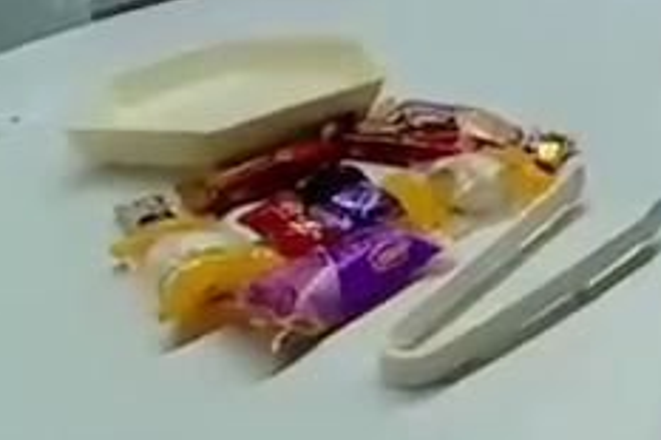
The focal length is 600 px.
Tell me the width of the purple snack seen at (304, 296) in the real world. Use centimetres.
2.7 cm
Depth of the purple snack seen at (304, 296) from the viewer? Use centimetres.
It's roughly 19.7 cm from the lens.
